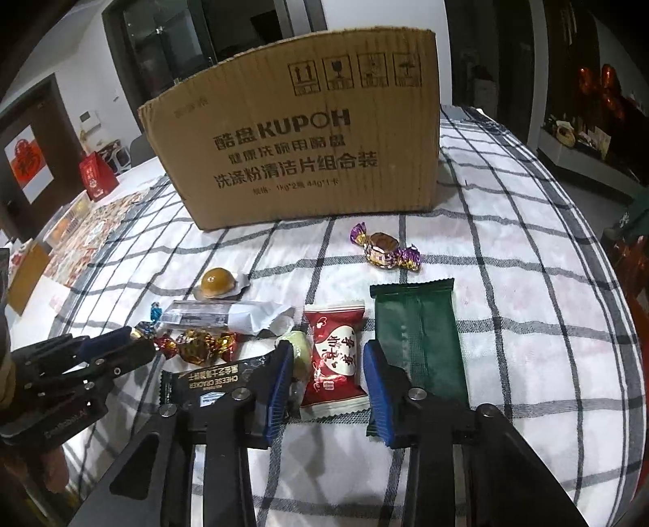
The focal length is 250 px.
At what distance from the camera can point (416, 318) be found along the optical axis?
5.14 inches

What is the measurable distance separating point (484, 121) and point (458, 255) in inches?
16.24

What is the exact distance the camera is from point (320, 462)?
3.91 inches

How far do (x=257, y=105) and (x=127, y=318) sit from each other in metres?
0.22

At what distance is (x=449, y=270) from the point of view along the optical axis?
0.519 feet

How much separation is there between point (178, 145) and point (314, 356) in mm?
190

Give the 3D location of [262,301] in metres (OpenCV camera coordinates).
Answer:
(-0.046, 0.016, 0.170)

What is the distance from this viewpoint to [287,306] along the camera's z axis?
0.516 ft

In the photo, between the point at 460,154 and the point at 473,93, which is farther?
the point at 473,93

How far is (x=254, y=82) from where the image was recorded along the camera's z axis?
11.9 centimetres

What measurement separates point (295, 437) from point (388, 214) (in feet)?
0.59

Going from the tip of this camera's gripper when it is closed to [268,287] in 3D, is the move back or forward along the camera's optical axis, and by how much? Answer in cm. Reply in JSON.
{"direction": "forward", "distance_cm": 4.8}

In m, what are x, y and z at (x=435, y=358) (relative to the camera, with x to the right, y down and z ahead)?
(0.055, 0.041, 0.115)

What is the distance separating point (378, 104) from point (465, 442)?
0.18m

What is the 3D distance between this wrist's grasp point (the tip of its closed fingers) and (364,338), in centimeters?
2.3

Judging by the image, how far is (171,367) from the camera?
14.7 cm

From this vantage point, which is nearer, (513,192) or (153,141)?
(153,141)

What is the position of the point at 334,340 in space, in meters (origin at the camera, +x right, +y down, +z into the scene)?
(0.003, 0.031, 0.124)

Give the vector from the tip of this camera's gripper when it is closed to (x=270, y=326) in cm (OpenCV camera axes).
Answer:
(-3.6, -0.8, 1.7)

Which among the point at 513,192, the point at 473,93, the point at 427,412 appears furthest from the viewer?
the point at 473,93

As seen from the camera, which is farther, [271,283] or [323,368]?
[271,283]

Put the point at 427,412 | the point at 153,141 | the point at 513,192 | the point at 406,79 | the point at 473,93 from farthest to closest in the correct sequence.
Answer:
the point at 473,93 → the point at 513,192 → the point at 153,141 → the point at 406,79 → the point at 427,412

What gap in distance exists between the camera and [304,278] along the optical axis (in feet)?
0.58

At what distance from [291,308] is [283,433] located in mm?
78

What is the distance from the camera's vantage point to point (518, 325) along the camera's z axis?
12.1cm

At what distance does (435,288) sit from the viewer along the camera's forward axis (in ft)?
0.46

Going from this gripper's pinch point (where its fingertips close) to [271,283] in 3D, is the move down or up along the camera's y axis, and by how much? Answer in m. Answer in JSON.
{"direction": "up", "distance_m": 0.033}
